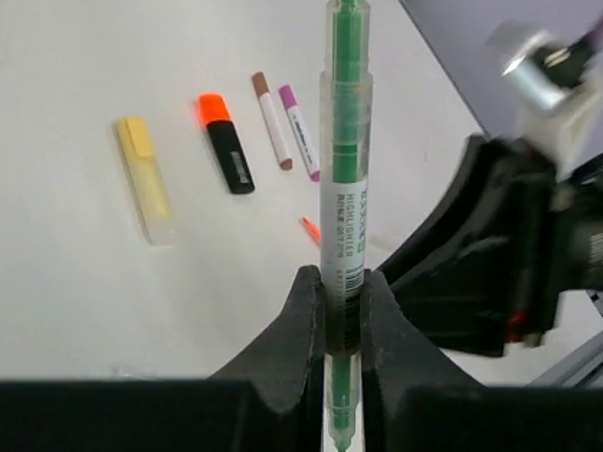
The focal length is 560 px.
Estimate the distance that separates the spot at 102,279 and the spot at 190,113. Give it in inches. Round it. Roughly 8 inches.
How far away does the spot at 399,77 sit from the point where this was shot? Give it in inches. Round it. Roughly 31 inches.
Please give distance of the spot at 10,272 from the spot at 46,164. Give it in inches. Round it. Roughly 4 inches.
